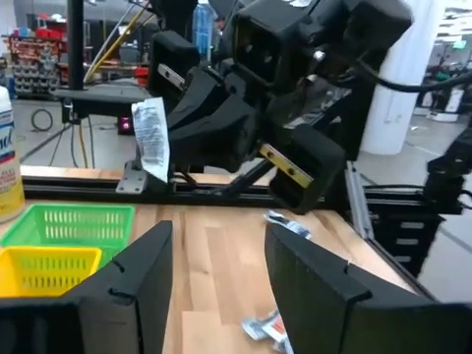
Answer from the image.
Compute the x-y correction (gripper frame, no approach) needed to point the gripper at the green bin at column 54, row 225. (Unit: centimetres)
Left: 22.2 centimetres, down: 17.4 centimetres
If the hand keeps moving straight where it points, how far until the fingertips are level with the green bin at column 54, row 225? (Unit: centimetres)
33.1 centimetres
